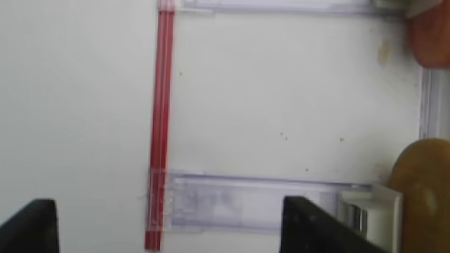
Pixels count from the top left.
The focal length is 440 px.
For the fingers to line up with the red strip, the hand should shift 0.3cm left.
The red strip is at a depth of 28.9cm.
